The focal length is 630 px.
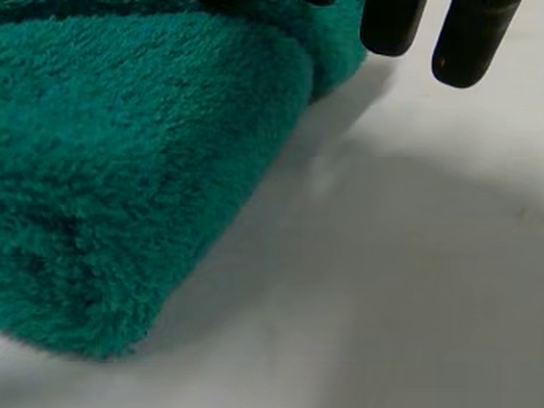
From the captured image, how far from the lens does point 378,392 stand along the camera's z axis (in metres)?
0.112

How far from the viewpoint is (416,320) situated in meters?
0.132

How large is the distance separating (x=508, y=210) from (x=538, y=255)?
0.021m

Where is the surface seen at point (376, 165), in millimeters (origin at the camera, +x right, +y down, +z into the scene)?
(31, -11, 194)

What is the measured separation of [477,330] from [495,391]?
0.057ft

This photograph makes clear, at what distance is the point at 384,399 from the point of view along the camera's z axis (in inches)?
4.38

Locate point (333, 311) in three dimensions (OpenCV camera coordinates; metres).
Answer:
(0.013, 0.022, 0.134)

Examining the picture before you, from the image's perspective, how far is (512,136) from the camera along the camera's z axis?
209mm

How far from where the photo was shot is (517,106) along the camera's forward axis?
0.231 meters

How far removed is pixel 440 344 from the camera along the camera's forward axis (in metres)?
0.124

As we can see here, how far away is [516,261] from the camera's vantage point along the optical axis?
0.148 metres

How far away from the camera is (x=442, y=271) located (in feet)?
0.476

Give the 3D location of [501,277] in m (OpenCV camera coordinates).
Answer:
(0.049, 0.016, 0.142)

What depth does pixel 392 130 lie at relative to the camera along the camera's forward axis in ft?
0.714
